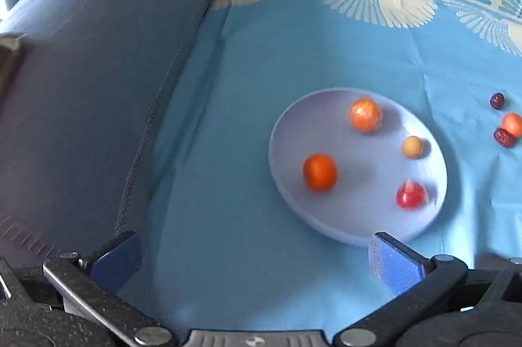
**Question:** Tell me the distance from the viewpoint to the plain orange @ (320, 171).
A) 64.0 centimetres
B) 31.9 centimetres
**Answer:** B) 31.9 centimetres

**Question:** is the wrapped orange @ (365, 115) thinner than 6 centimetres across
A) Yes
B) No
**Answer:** A) Yes

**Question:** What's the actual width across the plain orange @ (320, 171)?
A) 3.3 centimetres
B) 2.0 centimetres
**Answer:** A) 3.3 centimetres

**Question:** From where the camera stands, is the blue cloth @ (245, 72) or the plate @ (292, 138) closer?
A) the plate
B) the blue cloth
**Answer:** A) the plate

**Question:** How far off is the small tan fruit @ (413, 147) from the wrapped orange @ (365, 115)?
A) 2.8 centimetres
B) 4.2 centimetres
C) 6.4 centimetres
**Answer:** C) 6.4 centimetres

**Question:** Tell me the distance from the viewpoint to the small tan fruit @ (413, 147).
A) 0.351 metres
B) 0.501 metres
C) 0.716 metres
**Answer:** A) 0.351 metres

